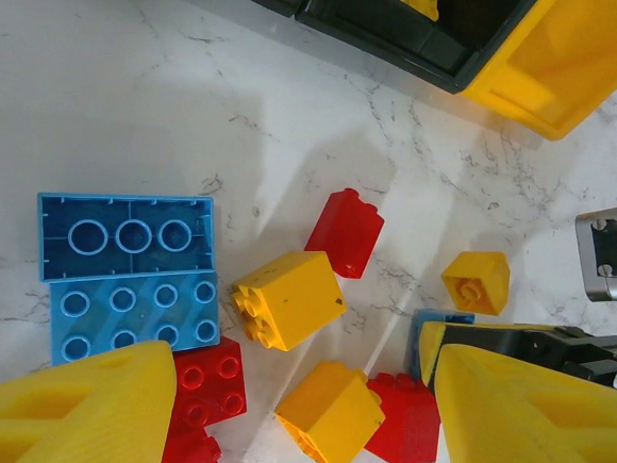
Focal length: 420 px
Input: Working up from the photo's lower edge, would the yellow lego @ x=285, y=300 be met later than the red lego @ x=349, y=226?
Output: no
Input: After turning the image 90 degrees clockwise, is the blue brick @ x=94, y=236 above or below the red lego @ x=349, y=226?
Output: above
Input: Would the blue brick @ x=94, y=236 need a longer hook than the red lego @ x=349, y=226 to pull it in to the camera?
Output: no
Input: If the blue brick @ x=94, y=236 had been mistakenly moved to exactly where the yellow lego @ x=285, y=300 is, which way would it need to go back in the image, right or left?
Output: left
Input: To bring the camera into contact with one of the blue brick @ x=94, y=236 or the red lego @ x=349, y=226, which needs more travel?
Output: the red lego
